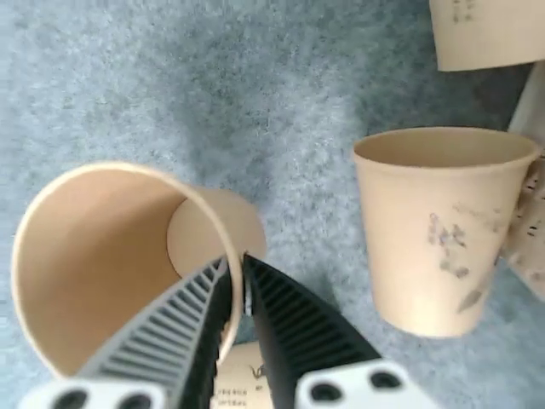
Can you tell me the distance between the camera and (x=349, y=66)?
18.5 cm

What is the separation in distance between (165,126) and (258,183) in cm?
5.8

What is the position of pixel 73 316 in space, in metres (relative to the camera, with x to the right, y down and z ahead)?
(-0.072, 0.044, 0.148)

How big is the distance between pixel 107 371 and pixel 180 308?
0.023 m

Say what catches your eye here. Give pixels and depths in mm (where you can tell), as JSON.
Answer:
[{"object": "spare cup", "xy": [438, 225]}, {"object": "held cup", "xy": [111, 256], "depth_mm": 173}]

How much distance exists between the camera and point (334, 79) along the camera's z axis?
187 mm

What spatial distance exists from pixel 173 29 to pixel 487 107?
0.156 meters

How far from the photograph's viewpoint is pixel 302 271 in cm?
21.9

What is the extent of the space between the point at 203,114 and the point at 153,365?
142mm

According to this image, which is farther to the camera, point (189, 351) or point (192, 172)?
point (192, 172)

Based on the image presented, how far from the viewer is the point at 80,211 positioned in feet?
0.494

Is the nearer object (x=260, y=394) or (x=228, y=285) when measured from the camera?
(x=228, y=285)

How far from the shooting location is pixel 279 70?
0.190 m

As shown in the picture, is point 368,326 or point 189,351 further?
point 368,326

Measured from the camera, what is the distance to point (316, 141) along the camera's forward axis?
19.7 centimetres

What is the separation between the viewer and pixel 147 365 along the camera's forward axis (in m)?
0.083

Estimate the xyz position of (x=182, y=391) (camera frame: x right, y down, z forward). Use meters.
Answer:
(-0.016, 0.038, 0.077)

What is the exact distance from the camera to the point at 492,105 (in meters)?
0.185
